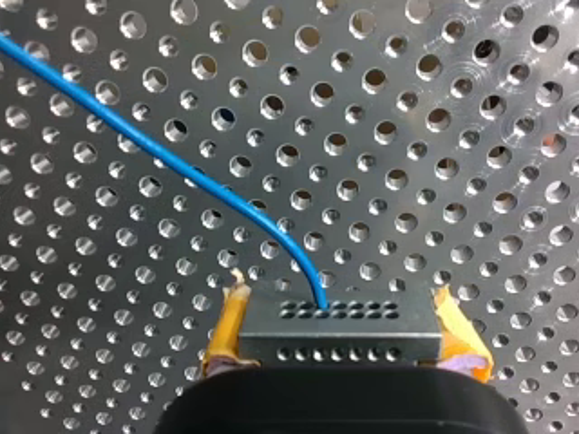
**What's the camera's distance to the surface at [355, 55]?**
approx. 19.8 cm

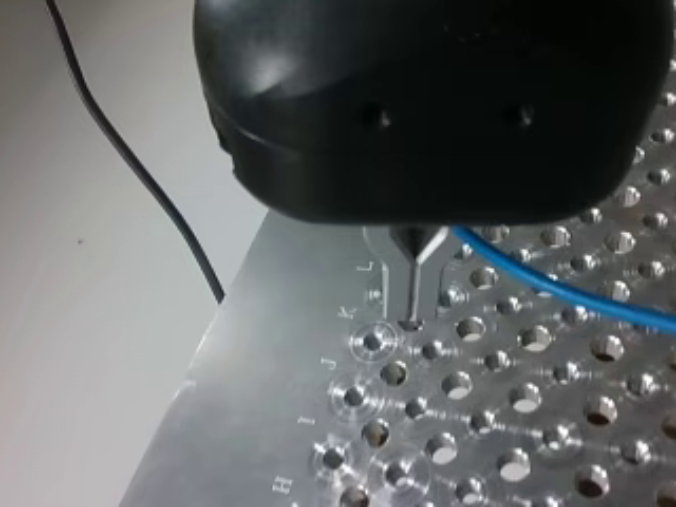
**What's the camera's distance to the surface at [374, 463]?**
approx. 18.5 cm

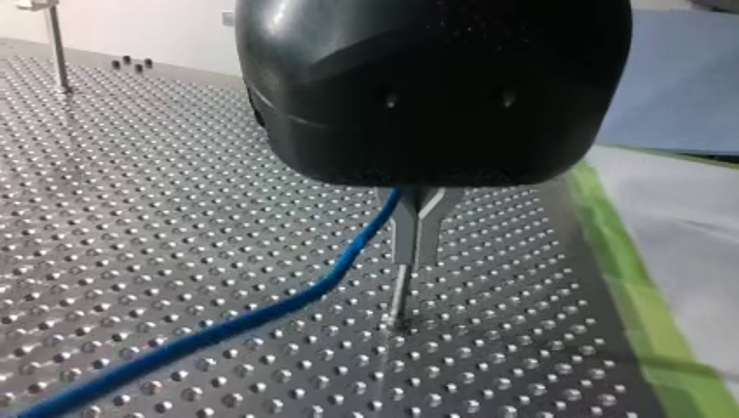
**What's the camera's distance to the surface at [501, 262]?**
approx. 40.8 cm

